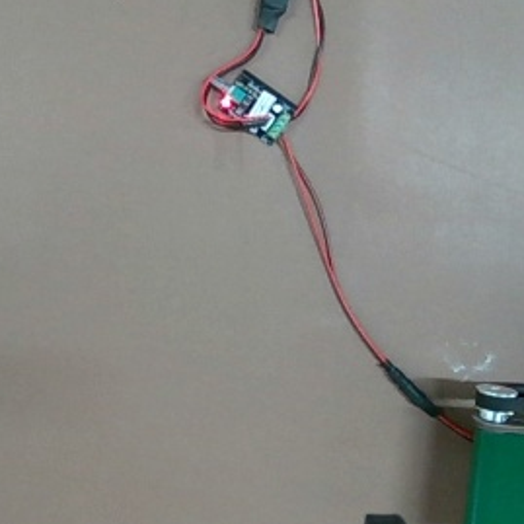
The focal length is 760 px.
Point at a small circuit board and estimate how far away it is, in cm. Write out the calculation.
Pixel: (250, 100)
Edge pixels: (229, 88), (285, 127)
Apparent size = sqrt((285 - 229)^2 + (127 - 88)^2) = 68 px
True size: about 5.0 cm
Depth = focal length * true size / apparent size = 760 * 5.0 / 68 = 55.9 cm
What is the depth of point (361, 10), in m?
0.557
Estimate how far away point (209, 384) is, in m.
0.581
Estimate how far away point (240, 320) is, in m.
0.577
